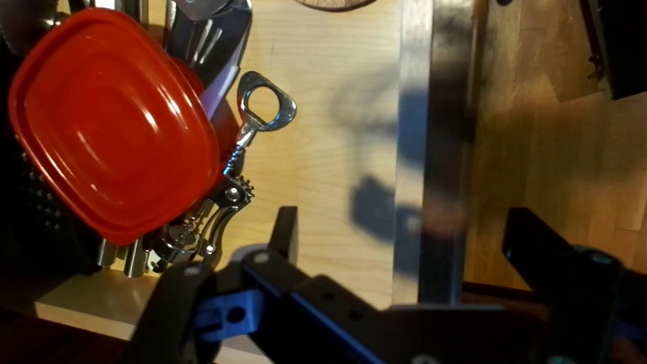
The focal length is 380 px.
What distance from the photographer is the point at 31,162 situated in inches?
12.71

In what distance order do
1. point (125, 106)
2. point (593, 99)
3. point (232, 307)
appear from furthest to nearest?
point (593, 99)
point (125, 106)
point (232, 307)

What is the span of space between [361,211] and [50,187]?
0.259 meters

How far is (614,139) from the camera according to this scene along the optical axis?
0.852 meters

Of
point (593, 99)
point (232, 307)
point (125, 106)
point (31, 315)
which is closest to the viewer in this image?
point (232, 307)

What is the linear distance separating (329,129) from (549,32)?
0.797 m

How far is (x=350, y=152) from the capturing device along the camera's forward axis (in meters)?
0.289

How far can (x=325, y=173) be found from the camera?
0.300m

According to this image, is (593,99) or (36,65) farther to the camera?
(593,99)

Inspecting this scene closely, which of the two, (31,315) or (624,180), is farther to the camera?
(624,180)

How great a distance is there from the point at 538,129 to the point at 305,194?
79.8 cm

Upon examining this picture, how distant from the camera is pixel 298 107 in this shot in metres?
0.293

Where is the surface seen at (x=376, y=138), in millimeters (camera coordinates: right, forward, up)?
(39, 279, 32)

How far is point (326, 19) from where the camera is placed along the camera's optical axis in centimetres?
27.0

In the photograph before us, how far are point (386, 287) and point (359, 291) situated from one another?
0.023 metres

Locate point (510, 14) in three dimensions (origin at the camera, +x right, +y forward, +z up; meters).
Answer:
(0.420, 0.860, 0.376)

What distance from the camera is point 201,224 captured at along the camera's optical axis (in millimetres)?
332

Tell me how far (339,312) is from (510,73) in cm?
95.5

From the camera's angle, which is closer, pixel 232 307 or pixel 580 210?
pixel 232 307

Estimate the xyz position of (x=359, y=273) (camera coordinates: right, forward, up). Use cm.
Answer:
(2.9, 31.2, -7.4)

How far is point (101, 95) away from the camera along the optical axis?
0.285 m

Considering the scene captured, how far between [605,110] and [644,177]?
0.173 m

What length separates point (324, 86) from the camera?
11.12 inches
